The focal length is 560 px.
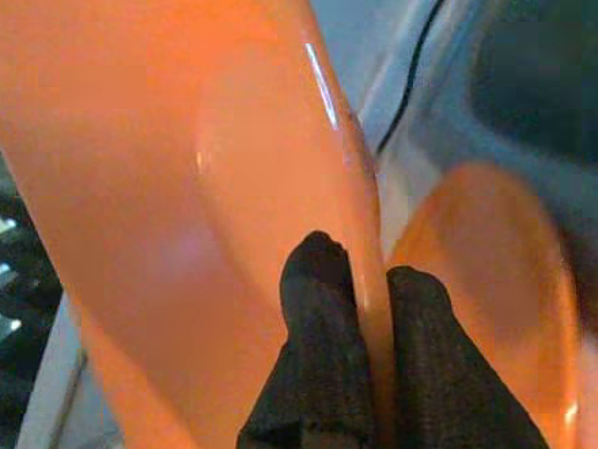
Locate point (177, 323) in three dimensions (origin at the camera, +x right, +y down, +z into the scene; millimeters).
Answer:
(-51, 42, 228)

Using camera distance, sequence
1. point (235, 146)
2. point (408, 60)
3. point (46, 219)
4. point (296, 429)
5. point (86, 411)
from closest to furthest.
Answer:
1. point (296, 429)
2. point (235, 146)
3. point (46, 219)
4. point (408, 60)
5. point (86, 411)

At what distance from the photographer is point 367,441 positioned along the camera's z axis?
0.060 meters

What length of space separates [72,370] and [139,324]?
0.500 metres

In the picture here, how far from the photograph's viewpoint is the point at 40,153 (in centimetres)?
22.7

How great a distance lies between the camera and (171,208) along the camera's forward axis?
0.750 feet

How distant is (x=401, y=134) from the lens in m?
0.474

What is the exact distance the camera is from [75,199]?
0.232 metres

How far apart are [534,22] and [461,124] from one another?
0.117m

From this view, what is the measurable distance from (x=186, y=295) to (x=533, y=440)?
0.184 metres

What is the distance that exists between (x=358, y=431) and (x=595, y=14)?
0.433 m

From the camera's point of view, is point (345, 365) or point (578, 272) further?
point (578, 272)

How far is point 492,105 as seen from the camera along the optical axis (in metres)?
0.353

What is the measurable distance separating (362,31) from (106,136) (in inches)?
13.49

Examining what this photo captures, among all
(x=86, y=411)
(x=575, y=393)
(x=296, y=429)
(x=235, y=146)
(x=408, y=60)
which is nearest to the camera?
(x=296, y=429)

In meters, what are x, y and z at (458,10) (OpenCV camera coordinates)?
(0.137, -0.182, 0.471)

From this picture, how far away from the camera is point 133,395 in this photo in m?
0.226

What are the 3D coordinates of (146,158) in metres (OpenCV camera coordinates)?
(-0.062, -0.026, 0.226)

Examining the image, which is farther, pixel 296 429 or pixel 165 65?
pixel 165 65

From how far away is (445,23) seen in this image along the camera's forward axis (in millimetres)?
489

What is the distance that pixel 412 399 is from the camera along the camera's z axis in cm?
6.5

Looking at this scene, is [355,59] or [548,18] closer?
[548,18]

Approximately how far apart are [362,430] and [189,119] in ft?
0.564
